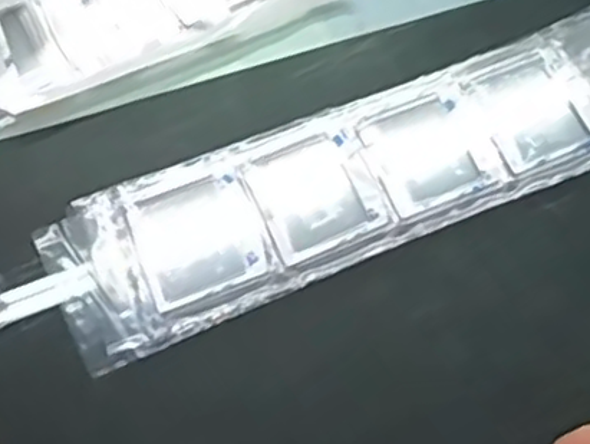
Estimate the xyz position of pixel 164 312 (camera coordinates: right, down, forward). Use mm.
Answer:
(-64, 45, 438)

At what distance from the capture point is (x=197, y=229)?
45.3 centimetres

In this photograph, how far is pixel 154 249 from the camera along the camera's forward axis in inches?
17.77

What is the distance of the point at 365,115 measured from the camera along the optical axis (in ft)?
1.548

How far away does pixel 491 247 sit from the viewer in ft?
1.479

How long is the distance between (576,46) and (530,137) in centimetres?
6.8

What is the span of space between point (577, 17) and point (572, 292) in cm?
16.8

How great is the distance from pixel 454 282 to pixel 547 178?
7.4 cm

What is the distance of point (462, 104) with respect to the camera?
471mm

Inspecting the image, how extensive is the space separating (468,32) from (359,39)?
0.212ft

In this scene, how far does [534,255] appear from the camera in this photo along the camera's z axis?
0.451 metres

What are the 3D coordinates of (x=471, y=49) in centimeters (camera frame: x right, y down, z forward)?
(10.3, -10.0, 49.4)

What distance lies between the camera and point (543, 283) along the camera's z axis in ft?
1.470

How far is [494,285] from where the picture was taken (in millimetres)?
449

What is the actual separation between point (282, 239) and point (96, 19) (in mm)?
178

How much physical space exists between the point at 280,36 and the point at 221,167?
94 mm

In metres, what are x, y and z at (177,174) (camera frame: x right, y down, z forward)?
(-0.062, -0.026, 0.465)

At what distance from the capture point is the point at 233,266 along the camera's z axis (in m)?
0.445
